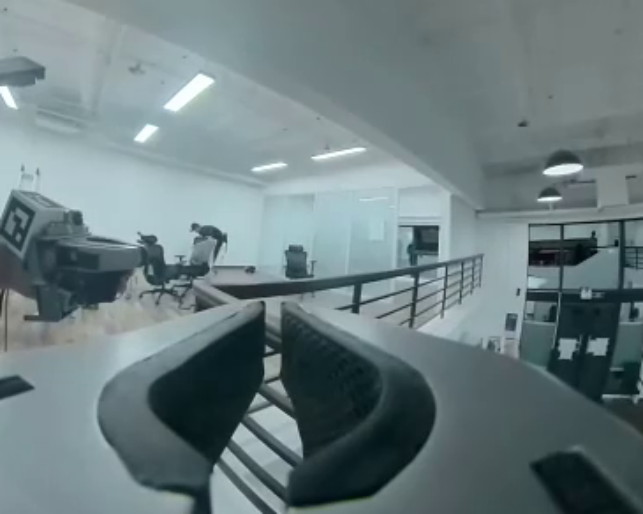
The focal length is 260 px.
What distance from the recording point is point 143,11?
25.79 inches

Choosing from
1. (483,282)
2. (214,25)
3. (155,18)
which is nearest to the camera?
(155,18)

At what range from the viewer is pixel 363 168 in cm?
597.9

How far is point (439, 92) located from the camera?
333.1 centimetres

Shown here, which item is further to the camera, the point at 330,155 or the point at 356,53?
the point at 330,155

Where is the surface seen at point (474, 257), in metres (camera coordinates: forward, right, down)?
(6.261, 3.664, 0.169)

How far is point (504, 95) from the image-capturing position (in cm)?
340.4

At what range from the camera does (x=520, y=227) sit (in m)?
6.674

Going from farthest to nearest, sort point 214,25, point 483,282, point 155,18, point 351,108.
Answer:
point 483,282 → point 351,108 → point 214,25 → point 155,18

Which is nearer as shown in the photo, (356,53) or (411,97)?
(356,53)

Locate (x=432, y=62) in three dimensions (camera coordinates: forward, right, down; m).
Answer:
(2.874, 1.620, -2.470)

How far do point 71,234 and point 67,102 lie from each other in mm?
6442

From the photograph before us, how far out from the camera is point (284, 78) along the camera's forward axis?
1.275 metres

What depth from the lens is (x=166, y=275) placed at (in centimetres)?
381.6

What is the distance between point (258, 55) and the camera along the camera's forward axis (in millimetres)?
1080

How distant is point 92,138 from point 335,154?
5519mm

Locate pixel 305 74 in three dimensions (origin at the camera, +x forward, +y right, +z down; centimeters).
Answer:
(134.0, -6.5, -107.8)

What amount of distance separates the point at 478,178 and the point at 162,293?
6.918m

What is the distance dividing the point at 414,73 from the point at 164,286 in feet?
15.598

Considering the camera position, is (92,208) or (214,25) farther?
(92,208)

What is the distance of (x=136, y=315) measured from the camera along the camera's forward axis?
307.8cm

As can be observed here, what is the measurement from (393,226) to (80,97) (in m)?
7.034

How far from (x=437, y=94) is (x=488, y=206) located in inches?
189.71
